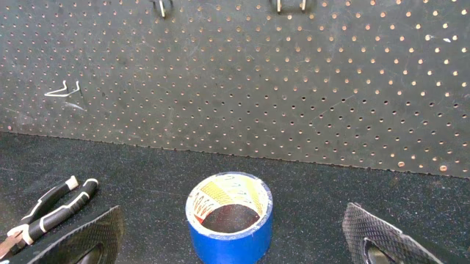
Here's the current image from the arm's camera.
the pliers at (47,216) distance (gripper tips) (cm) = 30.0
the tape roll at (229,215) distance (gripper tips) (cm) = 20.4
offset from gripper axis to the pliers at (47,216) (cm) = left: 22.7, down: 14.9
